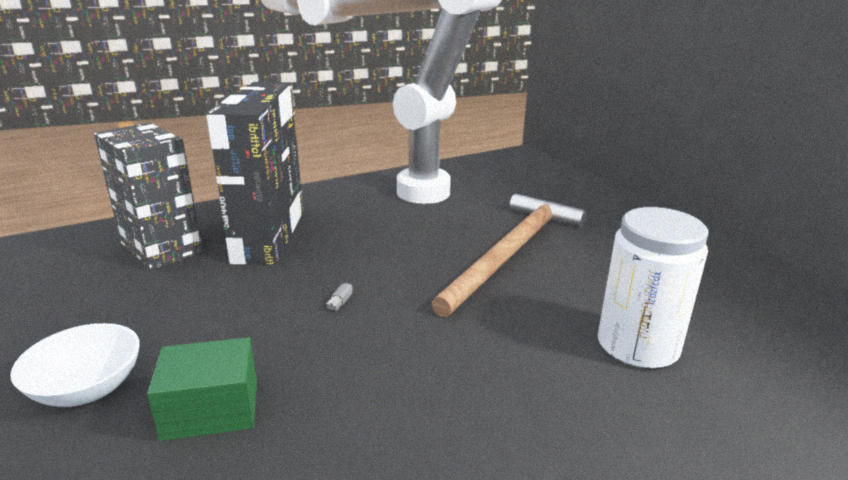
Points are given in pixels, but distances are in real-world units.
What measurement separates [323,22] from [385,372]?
2.065 ft

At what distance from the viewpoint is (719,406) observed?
53.9 centimetres

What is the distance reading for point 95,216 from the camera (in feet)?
7.638

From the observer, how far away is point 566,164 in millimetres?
1110

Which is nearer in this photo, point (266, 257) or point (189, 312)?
point (189, 312)

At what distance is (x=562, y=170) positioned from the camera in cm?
108.1

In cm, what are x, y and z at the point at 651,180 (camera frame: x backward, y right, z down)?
(-95.3, 36.5, -9.5)

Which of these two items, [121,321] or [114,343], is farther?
[121,321]

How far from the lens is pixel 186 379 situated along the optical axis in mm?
484

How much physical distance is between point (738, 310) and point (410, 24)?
11.401 feet

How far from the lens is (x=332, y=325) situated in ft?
2.109

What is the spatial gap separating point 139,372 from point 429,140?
51.8 centimetres

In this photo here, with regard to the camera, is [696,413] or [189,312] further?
[189,312]

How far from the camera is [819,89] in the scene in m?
0.705

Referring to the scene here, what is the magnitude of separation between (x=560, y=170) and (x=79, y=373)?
0.814 metres

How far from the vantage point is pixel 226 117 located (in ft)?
2.203

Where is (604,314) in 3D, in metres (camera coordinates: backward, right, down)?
(-0.597, 0.182, 0.075)
